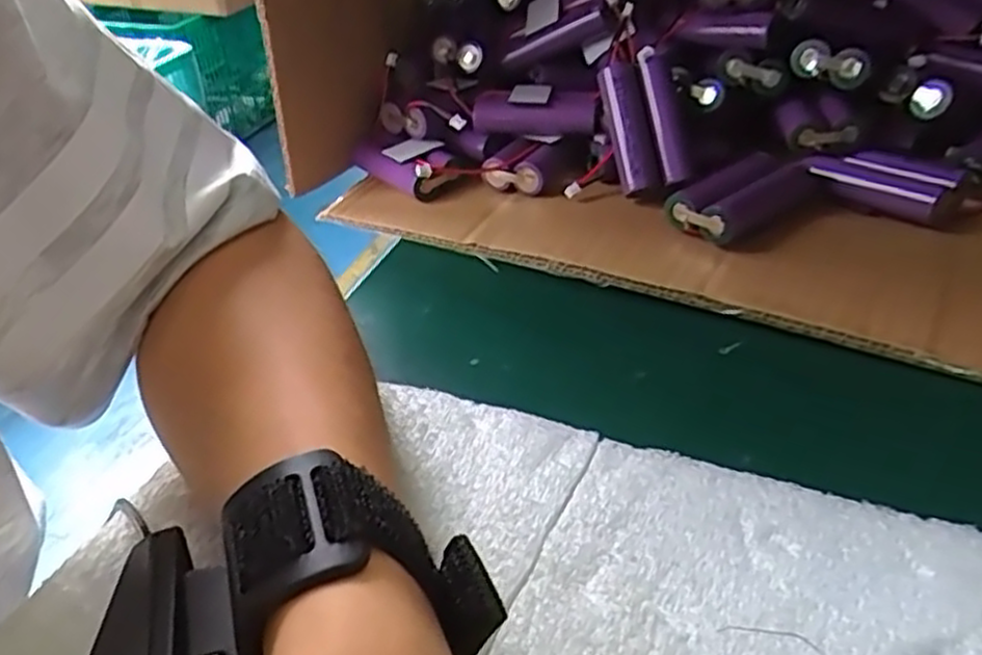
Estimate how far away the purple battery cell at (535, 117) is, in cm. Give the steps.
Edges: (473, 113), (597, 113)
True span ≈ 6.8 cm
Span in pixels = 597 - 473 = 124 px
Focal length ≈ 770 px
Distance from the camera = focal length × true span / span in pixels = 770 × 6.8 / 124 = 42.2 cm
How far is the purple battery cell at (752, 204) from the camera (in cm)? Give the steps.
Edges: (679, 229), (807, 166)
True span ≈ 6.9 cm
Span in pixels = √((807 - 679)² + (229 - 166)²) = 143 px
Distance from the camera = focal length × true span / span in pixels = 770 × 6.9 / 143 = 37.2 cm
